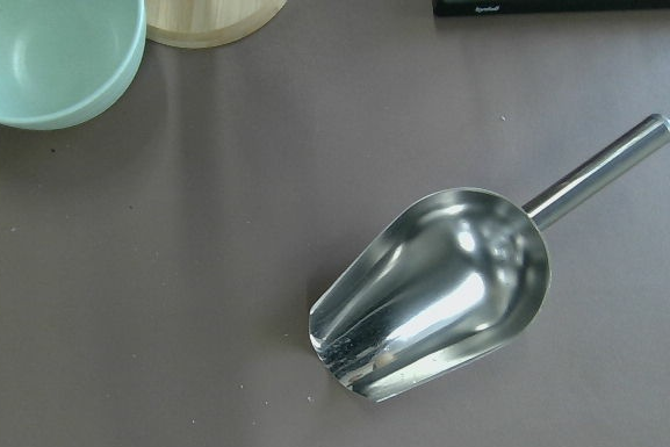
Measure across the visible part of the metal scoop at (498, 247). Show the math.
Real span ~ 8.5 cm
Edges: (468, 188), (533, 317)
Span in the image = sqrt((533 - 468)**2 + (317 - 188)**2) = 144 px
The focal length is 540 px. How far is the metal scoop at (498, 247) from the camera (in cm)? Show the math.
Distance from the camera = focal length * real span / span in the image = 540 * 8.5 / 144 = 31.9 cm
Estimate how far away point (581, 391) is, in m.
0.344
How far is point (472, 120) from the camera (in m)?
0.358
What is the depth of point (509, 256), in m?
0.316
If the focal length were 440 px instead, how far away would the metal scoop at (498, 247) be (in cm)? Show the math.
Distance from the camera = focal length * real span / span in the image = 440 * 8.5 / 144 = 26.0 cm
